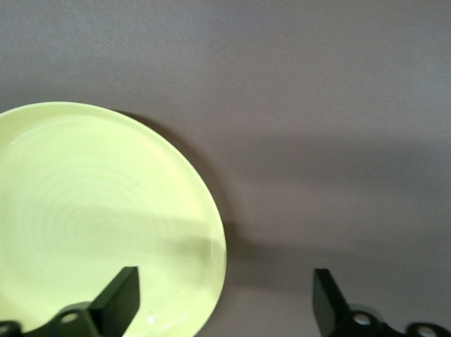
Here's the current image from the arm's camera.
Question: L/R offset to the yellow plate at (89, 220) from the tips?
Answer: 93 mm to the left

Question: How far forward of the tool tip is the yellow plate at (89, 220), along the tool axis?
Answer: 39 mm

Question: in gripper-cam coordinates, is the yellow plate at (89, 220) an up move or a down move?
Answer: up

